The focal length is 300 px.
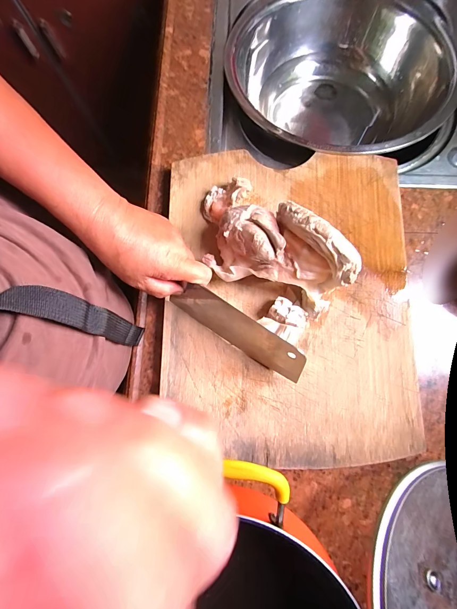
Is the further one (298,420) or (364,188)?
(364,188)

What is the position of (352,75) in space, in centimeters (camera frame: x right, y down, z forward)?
(22.1, -40.9, 53.3)

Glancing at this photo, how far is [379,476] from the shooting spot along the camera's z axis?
348 mm

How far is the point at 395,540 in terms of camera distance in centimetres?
27.6

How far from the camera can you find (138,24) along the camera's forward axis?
0.64 m

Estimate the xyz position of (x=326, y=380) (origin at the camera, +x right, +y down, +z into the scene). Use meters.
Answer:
(0.114, 0.088, 0.346)

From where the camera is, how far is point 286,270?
1.064 ft

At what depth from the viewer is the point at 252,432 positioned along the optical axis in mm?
337

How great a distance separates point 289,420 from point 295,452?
0.110ft

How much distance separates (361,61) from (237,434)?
63.3 centimetres

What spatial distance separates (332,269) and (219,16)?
459 mm

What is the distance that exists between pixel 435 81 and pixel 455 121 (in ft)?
0.27

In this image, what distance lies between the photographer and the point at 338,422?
335 mm

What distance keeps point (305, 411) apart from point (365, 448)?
72 millimetres

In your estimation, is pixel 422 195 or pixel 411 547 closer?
pixel 411 547

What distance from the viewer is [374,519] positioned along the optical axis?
33.9cm

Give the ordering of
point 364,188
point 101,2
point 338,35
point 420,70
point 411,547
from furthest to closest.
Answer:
point 101,2
point 338,35
point 420,70
point 364,188
point 411,547

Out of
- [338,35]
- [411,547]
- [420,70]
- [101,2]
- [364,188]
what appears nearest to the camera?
[411,547]

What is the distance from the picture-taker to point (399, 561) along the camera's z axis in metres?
0.27

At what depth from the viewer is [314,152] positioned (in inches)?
15.52

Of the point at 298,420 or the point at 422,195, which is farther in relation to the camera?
the point at 422,195

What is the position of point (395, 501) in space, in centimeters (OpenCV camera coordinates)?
(16.0, 18.9, 28.7)

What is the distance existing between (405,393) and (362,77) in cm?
54.0
